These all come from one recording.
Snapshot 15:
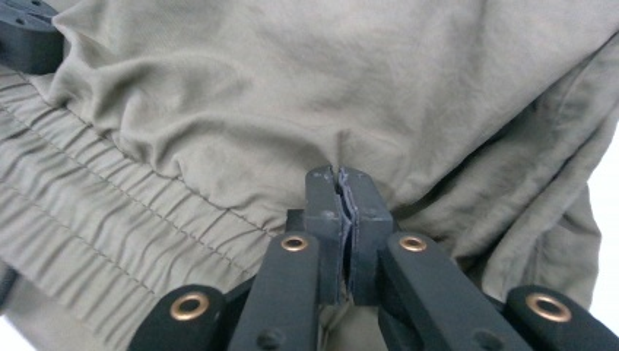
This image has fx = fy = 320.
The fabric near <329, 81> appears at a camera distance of 12.7 centimetres.
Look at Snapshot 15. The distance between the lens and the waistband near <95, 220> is 14.3 centimetres.
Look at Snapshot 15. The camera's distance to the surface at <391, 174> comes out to 11.4 centimetres.
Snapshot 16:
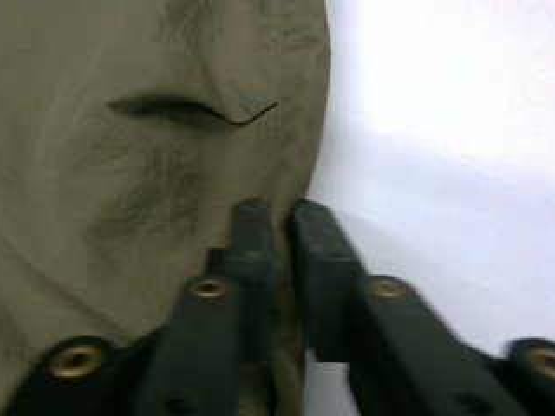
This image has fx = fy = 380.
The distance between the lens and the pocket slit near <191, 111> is 14.3 centimetres.
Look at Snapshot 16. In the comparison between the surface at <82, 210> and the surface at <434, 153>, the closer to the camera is the surface at <82, 210>.
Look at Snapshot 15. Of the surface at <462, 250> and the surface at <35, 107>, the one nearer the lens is the surface at <462, 250>.
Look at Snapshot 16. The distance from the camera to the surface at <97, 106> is 13.3 centimetres.
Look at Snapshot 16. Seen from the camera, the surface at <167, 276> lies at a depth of 12.2 centimetres.
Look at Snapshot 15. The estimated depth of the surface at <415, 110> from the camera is 10.8 centimetres.
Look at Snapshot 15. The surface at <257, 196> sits 13.5 centimetres from the camera.
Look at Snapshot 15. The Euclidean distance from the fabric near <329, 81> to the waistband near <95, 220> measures 12.1 centimetres.
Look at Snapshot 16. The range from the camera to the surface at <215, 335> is 5.9 centimetres.
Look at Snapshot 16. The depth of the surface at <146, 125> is 13.8 centimetres.
